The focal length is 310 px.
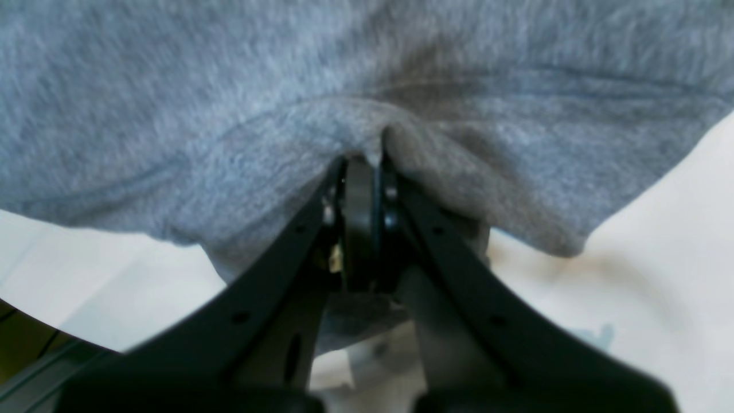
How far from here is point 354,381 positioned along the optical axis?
0.537 ft

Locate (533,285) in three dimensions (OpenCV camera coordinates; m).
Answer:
(0.070, 0.034, 0.133)

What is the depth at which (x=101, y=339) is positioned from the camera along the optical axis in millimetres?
192

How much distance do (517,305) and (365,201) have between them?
0.048m

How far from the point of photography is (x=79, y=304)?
188 mm

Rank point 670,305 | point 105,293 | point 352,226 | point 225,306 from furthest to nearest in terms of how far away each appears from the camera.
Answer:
point 105,293, point 670,305, point 352,226, point 225,306

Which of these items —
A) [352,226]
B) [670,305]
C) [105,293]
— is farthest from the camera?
[105,293]

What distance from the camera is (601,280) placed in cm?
12.8

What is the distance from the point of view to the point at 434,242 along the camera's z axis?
7.7 centimetres

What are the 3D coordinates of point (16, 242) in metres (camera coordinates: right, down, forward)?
(-0.211, 0.022, 0.185)

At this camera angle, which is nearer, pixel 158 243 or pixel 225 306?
pixel 225 306

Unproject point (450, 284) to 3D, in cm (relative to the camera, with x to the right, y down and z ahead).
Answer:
(1.7, 1.6, 6.4)

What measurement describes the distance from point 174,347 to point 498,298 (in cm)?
5.8

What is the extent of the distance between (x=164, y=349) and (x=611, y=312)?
0.159 m

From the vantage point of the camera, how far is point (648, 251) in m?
0.122

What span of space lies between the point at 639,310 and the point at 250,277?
15.3 cm

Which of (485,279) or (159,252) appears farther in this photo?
(159,252)

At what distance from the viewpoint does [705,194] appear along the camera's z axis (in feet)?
0.369

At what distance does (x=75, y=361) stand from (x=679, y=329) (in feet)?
1.327

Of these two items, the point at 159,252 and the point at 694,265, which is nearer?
the point at 694,265

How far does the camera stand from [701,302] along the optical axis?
0.404 feet

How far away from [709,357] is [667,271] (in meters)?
0.046

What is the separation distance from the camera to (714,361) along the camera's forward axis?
128mm
